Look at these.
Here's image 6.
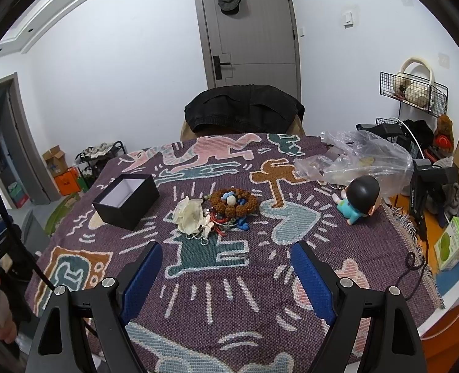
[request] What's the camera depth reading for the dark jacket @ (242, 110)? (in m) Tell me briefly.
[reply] Around 0.741 m.
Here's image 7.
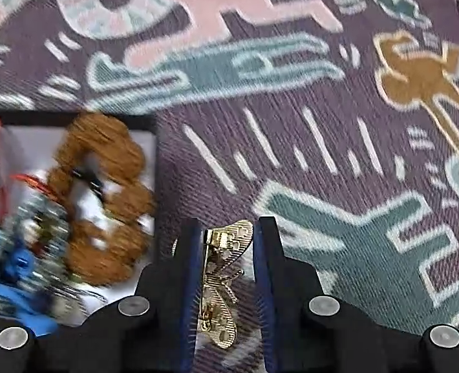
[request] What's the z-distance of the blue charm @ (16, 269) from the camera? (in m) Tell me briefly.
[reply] 0.182 m.
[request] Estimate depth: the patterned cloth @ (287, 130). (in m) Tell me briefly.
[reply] About 0.296 m.
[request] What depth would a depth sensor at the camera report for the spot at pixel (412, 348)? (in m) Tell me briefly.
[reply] Roughly 0.074 m from the viewpoint.
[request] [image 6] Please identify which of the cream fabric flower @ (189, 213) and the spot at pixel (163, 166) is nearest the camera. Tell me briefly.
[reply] Looks like the cream fabric flower @ (189, 213).
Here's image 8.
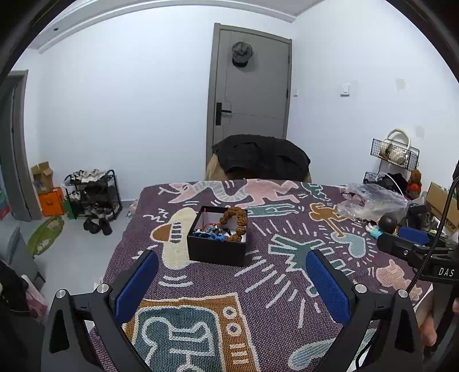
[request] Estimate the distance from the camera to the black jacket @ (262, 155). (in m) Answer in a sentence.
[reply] Its depth is about 0.825 m.
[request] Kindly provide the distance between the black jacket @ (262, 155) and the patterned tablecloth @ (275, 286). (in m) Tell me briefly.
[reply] roughly 0.663 m
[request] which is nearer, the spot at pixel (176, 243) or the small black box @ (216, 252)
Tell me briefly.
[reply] The small black box @ (216, 252), I think.
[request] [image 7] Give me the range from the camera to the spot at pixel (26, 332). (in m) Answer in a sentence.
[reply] The depth is 0.073 m.
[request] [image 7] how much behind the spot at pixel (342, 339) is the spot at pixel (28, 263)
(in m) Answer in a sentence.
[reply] The spot at pixel (28, 263) is 0.111 m farther back.
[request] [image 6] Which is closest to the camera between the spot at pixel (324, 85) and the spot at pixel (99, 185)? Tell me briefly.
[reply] the spot at pixel (99, 185)
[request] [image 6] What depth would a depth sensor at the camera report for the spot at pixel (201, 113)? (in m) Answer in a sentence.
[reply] That's 0.738 m.
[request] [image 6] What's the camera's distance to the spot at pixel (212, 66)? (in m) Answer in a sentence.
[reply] That's 1.467 m.
